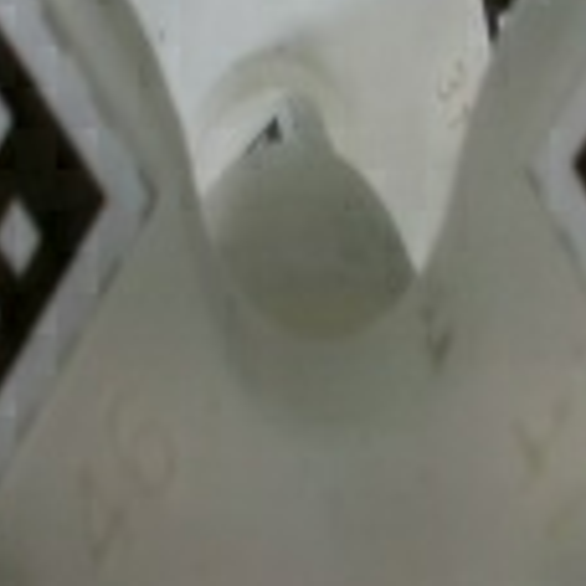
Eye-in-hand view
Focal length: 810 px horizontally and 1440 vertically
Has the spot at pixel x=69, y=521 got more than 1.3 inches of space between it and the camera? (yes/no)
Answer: Yes.
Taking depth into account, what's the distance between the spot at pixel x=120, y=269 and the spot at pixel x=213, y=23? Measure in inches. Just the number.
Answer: 4.6
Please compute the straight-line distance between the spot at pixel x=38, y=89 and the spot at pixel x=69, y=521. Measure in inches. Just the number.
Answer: 0.8
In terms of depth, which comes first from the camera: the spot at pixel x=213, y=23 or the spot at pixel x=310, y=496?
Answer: spot at pixel x=310, y=496
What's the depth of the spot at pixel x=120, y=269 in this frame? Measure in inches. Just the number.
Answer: 2.4
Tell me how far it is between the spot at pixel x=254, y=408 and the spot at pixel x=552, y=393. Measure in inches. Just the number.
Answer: 0.9
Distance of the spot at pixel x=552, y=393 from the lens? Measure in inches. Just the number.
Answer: 2.6
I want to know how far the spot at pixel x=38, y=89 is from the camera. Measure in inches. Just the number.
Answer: 2.2
